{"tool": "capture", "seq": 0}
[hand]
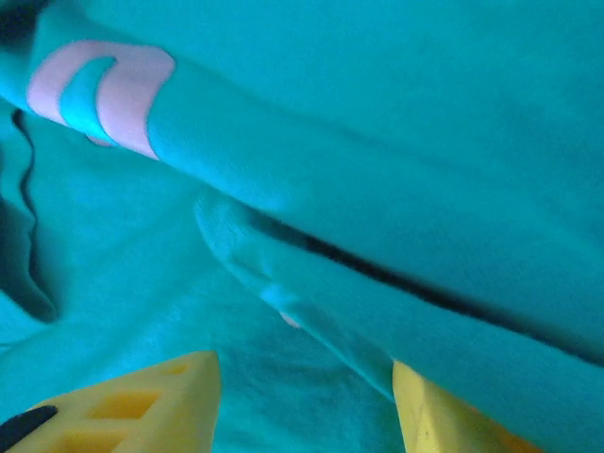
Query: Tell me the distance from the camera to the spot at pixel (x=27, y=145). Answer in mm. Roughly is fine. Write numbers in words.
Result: one hundred thirty-three millimetres
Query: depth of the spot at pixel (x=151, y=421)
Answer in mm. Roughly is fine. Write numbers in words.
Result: sixty-one millimetres
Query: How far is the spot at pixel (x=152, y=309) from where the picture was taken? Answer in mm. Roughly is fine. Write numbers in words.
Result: one hundred twenty millimetres
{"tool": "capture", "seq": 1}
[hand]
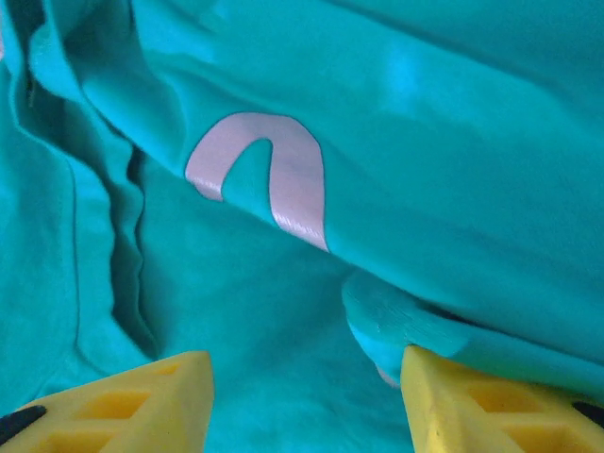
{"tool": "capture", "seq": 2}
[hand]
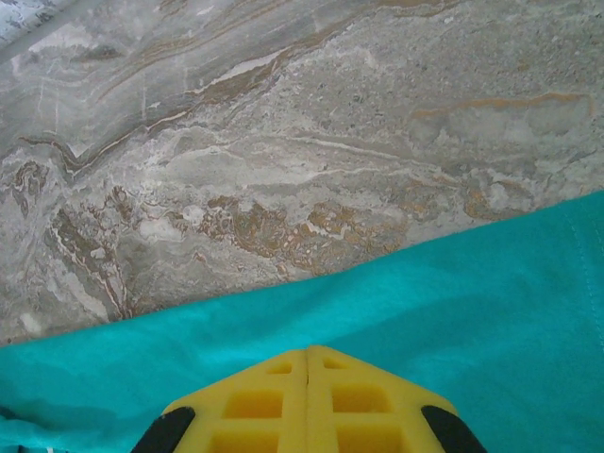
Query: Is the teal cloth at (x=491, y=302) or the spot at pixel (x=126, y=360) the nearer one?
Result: the teal cloth at (x=491, y=302)
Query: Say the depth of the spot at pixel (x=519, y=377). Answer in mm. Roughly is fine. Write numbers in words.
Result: one hundred forty-two millimetres
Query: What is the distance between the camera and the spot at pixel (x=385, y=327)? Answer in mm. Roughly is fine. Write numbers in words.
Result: one hundred sixty-seven millimetres
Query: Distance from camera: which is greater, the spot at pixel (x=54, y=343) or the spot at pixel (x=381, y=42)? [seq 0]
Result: the spot at pixel (x=54, y=343)
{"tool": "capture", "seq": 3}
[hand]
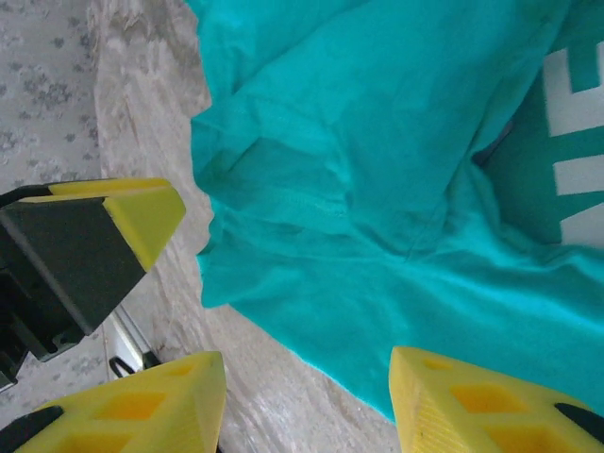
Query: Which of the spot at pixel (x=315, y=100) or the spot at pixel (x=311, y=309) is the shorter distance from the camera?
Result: the spot at pixel (x=315, y=100)
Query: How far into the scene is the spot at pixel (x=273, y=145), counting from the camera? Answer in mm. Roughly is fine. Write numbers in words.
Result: one hundred eighty-five millimetres
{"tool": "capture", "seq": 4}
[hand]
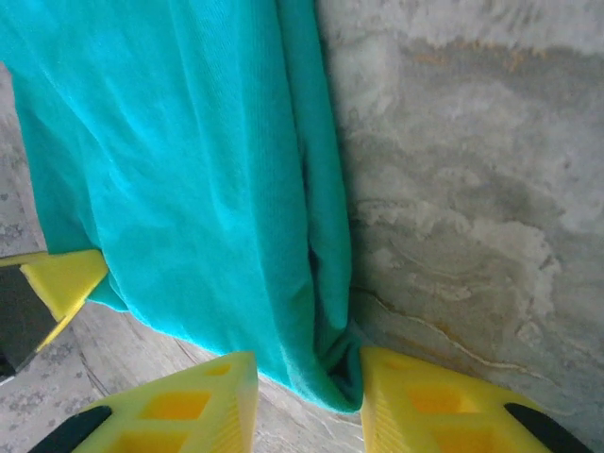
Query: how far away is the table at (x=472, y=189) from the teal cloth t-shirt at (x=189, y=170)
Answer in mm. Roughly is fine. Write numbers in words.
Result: eighty-nine millimetres
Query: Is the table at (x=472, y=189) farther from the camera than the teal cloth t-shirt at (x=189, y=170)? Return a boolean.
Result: false
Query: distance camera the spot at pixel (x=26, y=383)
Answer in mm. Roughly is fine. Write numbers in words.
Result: six hundred thirty-four millimetres
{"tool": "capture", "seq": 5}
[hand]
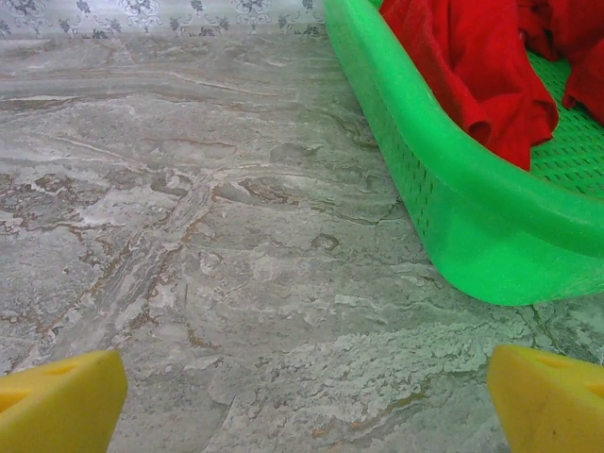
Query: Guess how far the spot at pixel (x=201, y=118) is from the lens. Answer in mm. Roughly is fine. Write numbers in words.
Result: two hundred seventy-five millimetres
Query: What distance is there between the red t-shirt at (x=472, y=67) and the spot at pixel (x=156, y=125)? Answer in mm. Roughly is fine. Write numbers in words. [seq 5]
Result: two hundred fourteen millimetres
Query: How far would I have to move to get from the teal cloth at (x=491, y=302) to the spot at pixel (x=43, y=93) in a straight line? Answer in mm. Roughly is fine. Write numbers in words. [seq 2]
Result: three hundred eighty millimetres
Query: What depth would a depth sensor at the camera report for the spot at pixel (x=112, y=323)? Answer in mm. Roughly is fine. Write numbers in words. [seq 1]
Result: one hundred forty millimetres
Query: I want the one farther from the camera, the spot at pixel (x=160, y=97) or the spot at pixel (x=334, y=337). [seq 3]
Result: the spot at pixel (x=160, y=97)
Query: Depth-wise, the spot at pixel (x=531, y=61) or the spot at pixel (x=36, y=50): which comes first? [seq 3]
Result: the spot at pixel (x=531, y=61)
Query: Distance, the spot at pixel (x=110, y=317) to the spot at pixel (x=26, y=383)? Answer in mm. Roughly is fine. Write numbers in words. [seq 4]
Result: four hundred sixty millimetres
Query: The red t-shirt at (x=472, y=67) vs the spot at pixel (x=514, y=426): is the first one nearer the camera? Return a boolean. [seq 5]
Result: false
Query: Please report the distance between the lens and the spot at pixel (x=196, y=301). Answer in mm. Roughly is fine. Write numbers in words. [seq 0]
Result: one hundred sixteen millimetres
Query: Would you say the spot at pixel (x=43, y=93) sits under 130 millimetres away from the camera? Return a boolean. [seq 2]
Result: false
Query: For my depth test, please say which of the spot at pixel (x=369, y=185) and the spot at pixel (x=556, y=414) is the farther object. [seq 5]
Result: the spot at pixel (x=369, y=185)
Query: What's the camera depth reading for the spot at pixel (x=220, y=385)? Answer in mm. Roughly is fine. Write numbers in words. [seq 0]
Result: ninety-four millimetres
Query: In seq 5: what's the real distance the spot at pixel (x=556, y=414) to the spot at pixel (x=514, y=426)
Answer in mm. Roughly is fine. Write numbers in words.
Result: seventeen millimetres
